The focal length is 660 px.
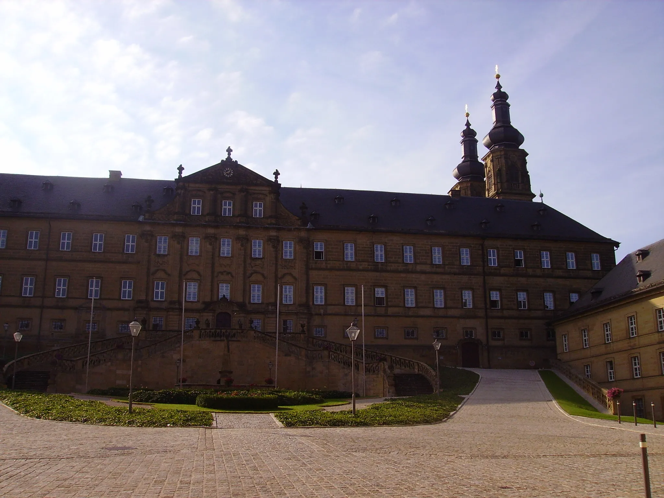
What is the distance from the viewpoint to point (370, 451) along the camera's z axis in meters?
17.9

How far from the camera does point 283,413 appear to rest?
27.6 meters

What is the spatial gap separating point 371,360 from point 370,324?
29.8 ft

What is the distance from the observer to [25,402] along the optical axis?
28.2m

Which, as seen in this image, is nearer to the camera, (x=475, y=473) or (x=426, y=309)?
(x=475, y=473)

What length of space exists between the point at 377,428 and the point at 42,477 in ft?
45.0

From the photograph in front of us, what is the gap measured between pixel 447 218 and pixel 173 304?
2472 centimetres

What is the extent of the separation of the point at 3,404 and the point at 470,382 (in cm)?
2699

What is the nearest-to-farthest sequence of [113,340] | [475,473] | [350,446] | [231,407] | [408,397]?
1. [475,473]
2. [350,446]
3. [231,407]
4. [408,397]
5. [113,340]

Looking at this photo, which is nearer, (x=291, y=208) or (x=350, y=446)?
(x=350, y=446)

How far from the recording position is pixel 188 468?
1425 centimetres

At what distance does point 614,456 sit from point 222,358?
29941mm

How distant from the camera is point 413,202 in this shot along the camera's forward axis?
5991 cm

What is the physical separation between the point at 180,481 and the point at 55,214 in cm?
4345

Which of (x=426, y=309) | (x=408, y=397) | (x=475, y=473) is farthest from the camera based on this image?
(x=426, y=309)

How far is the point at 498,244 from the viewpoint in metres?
57.3

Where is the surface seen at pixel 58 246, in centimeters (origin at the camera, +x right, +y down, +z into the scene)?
(-2107, -21, 5119)

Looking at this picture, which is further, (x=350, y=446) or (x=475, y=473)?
(x=350, y=446)

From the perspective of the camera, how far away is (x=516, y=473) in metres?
14.9

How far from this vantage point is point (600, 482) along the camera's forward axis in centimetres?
1407

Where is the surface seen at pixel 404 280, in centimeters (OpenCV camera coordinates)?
(600, 265, 5497)

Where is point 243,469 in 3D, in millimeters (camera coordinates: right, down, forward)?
(-1914, 4780, 14375)

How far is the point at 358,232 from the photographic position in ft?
181
